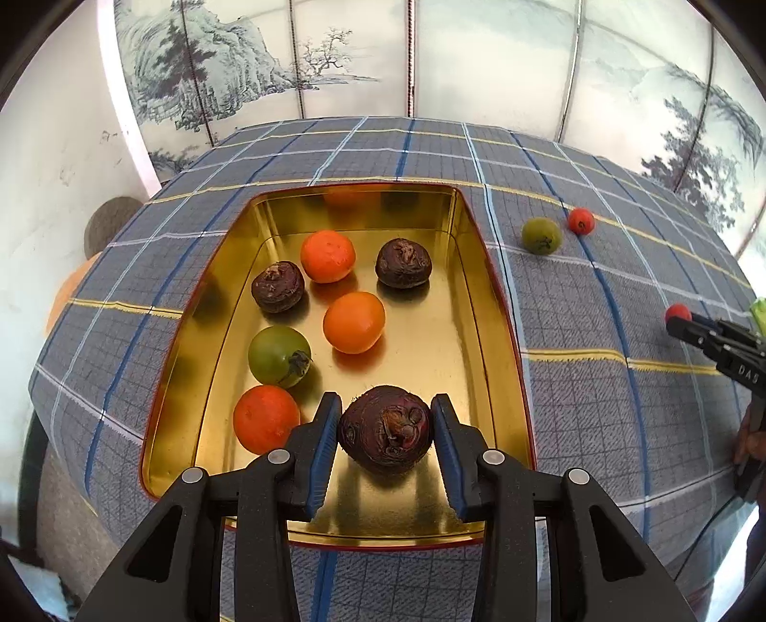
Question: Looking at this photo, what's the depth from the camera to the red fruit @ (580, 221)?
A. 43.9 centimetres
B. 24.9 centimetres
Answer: B

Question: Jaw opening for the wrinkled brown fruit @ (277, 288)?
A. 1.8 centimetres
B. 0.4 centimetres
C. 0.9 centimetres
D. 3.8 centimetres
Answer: D

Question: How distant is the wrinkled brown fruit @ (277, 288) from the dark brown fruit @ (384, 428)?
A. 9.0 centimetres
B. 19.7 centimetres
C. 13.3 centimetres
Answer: C

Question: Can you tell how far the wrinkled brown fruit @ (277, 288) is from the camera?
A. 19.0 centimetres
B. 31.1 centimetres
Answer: A

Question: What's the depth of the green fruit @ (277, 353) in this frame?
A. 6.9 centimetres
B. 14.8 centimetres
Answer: B

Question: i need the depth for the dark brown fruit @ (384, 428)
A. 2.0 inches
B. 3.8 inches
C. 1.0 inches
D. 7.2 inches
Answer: B

